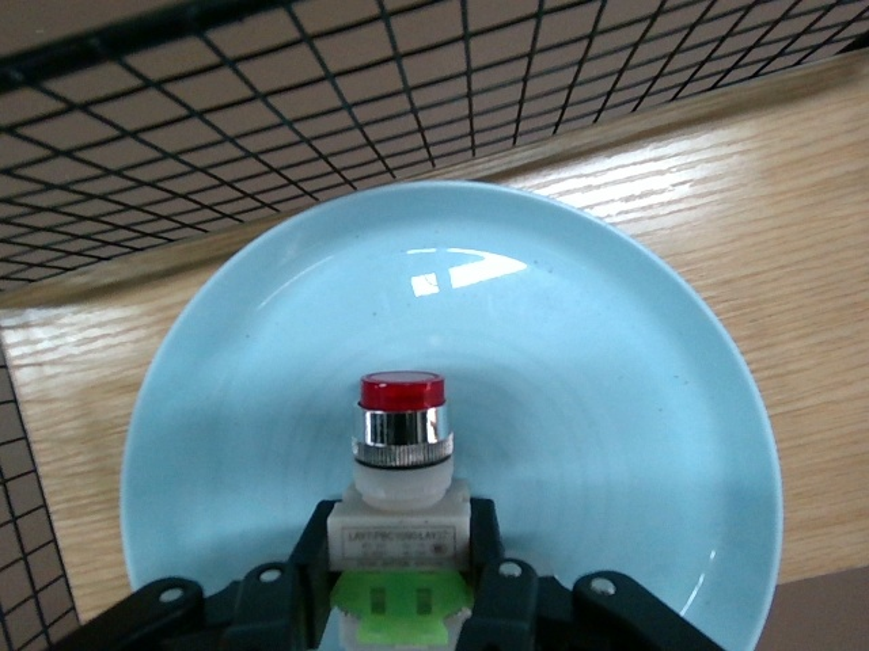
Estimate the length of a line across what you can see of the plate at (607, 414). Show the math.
Physical size ≈ 17.0 cm
Opposite edges: (151, 368), (772, 434)
Apparent size = √((772 − 151)² + (434 − 368)²) = 624 px
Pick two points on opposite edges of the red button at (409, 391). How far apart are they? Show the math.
Physical size ≈ 2.3 cm
Opposite edges: (361, 391), (444, 391)
Apparent size = 444 − 361 = 83 px
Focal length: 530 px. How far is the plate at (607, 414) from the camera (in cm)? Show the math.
Distance from the camera = focal length × physical size ÷ apparent size = 530 × 17.0 ÷ 624 = 14.4 cm
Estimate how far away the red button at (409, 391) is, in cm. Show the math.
Distance from the camera = focal length × physical size ÷ apparent size = 530 × 2.3 ÷ 83 = 14.7 cm
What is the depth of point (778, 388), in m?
0.16
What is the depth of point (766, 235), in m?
0.16
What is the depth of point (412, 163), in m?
0.15
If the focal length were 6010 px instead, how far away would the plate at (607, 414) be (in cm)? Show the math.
Distance from the camera = focal length × physical size ÷ apparent size = 6010 × 17.0 ÷ 624 = 163.7 cm
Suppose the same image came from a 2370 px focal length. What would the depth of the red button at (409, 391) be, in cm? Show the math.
Distance from the camera = focal length × physical size ÷ apparent size = 2370 × 2.3 ÷ 83 = 65.7 cm
